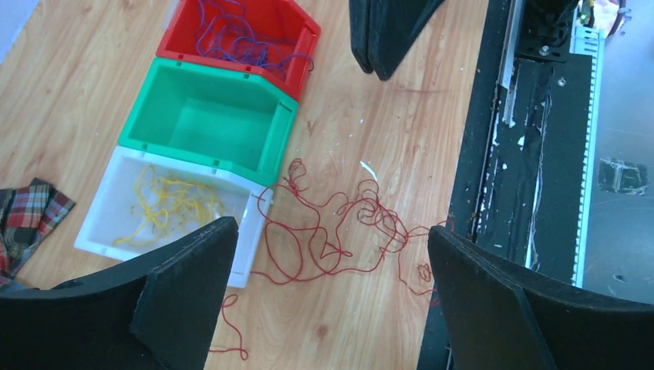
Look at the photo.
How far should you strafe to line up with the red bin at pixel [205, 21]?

left: 18.6 cm

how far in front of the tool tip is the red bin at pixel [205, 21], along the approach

39.4 cm

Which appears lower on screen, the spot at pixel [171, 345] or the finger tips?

the spot at pixel [171, 345]

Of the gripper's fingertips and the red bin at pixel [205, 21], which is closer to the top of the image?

the red bin at pixel [205, 21]

